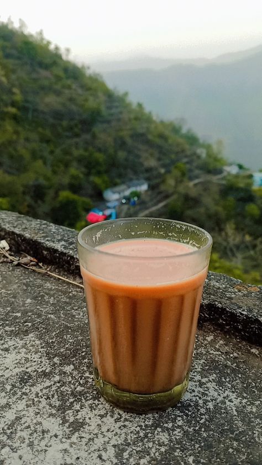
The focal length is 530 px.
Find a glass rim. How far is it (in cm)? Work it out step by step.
Pixel: (142, 258)
Edges: (77, 238), (211, 241)
Apparent span = sqrt((211 - 77)^2 + (241 - 238)^2) = 134 px
Physical span: about 6.8 cm
Depth = focal length * physical span / apparent span = 530 * 6.8 / 134 = 26.9 cm
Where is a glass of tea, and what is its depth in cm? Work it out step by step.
Pixel: (143, 307)
Edges: (140, 411), (145, 219)
Apparent span = sqrt((145 - 140)^2 + (411 - 219)^2) = 192 px
Physical span: about 9.9 cm
Depth = focal length * physical span / apparent span = 530 * 9.9 / 192 = 27.3 cm
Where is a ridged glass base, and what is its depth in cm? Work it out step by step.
Pixel: (138, 398)
Edges: (99, 391), (181, 398)
Apparent span = sqrt((181 - 99)^2 + (398 - 391)^2) = 82 px
Physical span: about 4.3 cm
Depth = focal length * physical span / apparent span = 530 * 4.3 / 82 = 27.8 cm
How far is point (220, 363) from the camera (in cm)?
31.2
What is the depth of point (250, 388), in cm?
29.2
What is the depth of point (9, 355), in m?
0.316
